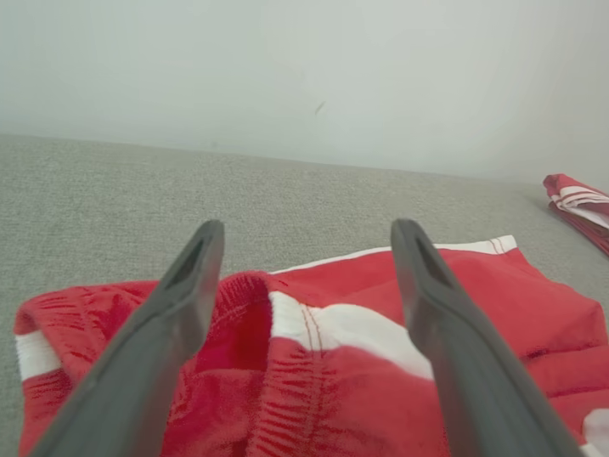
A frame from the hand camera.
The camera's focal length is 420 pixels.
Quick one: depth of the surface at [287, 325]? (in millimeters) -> From the viewpoint of this photo, the surface at [287, 325] is 134 millimeters away.
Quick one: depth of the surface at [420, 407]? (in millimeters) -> From the viewpoint of this photo, the surface at [420, 407] is 127 millimeters away.
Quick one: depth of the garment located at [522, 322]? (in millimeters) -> From the viewpoint of this photo, the garment located at [522, 322] is 202 millimeters away.
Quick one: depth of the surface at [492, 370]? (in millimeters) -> From the viewpoint of this photo, the surface at [492, 370] is 67 millimeters away.
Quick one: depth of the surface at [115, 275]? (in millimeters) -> From the viewpoint of this photo, the surface at [115, 275] is 201 millimeters away.
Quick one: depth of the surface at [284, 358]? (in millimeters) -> From the viewpoint of this photo, the surface at [284, 358] is 124 millimeters away.
